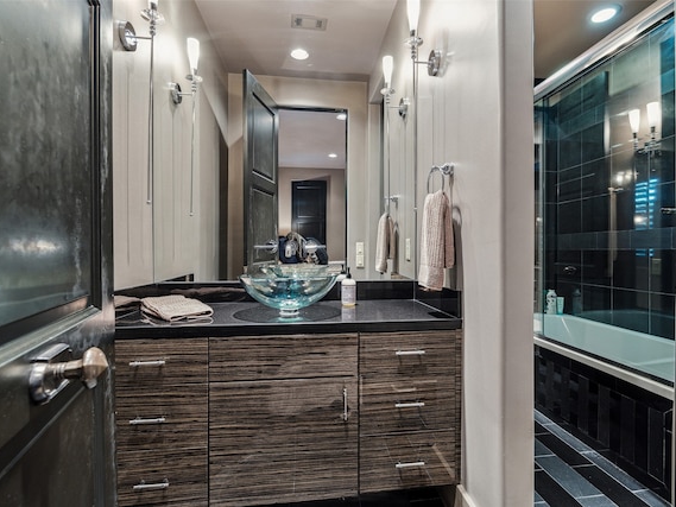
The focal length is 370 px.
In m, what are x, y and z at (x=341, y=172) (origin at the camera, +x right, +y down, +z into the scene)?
(0.02, -0.44, 2.01)

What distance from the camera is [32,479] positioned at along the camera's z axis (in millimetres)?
601

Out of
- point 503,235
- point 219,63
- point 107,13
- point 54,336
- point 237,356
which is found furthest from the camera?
point 219,63

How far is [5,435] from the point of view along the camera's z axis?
524 millimetres

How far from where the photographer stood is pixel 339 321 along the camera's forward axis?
1451 millimetres

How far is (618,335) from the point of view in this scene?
258 centimetres

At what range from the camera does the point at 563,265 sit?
3.01m

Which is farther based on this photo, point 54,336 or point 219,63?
point 219,63

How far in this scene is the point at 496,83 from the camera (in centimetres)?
115

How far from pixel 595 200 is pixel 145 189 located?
3019 millimetres

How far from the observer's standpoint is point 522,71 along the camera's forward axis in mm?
1141

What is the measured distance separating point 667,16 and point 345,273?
7.59 feet

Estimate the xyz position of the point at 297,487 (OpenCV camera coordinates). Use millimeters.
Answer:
(-151, 884, 1408)

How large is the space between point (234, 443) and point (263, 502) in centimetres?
26

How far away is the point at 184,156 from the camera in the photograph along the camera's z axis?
1.86 meters

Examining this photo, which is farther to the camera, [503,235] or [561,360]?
[561,360]

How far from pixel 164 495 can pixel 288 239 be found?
1187 millimetres

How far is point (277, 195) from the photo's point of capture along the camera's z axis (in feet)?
6.41

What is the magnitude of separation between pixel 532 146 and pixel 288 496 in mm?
1517

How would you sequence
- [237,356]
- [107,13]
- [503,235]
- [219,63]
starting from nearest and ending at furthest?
[107,13] → [503,235] → [237,356] → [219,63]

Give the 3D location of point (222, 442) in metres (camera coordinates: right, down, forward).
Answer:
(-0.42, 0.69, 1.38)

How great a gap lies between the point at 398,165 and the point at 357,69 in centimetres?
56

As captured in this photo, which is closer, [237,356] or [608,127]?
[237,356]
